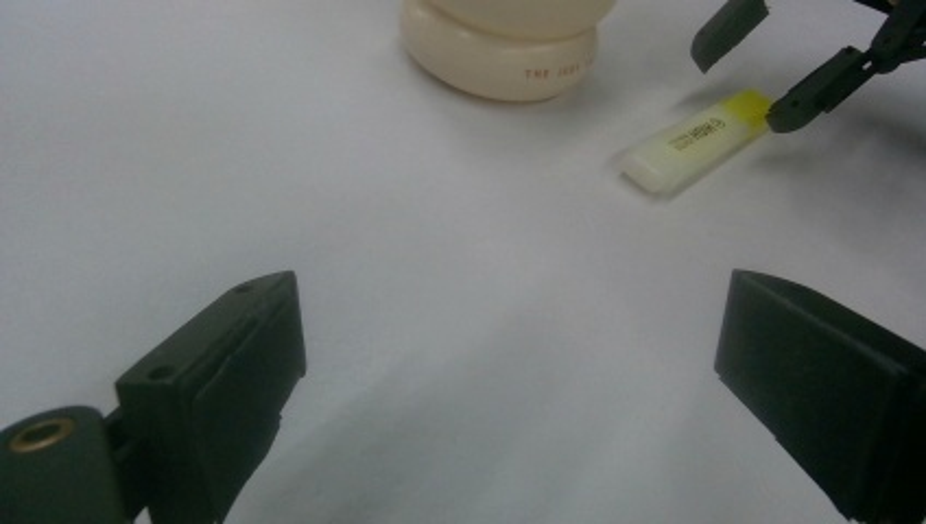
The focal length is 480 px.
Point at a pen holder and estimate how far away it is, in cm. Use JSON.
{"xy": [509, 49], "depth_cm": 20.8}
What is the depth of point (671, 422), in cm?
14.3
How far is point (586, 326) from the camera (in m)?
0.159
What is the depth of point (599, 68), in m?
0.276
